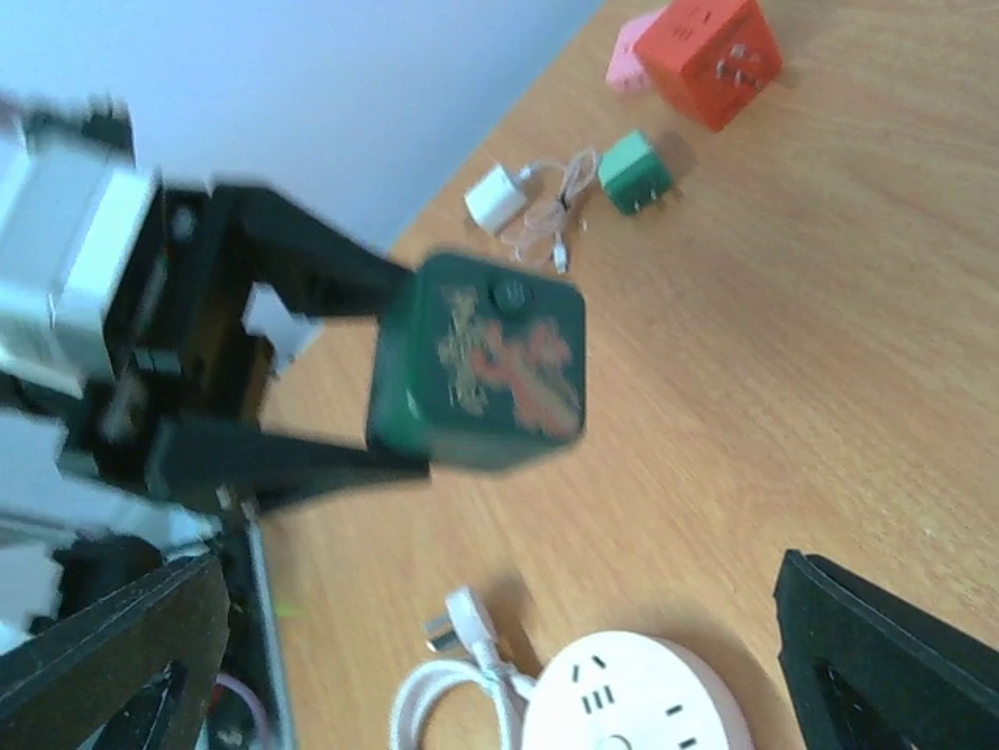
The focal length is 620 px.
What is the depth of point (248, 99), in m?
0.561
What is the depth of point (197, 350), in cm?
18.7
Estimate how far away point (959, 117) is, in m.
0.310
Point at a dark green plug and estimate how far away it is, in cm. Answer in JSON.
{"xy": [479, 358], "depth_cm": 17.5}
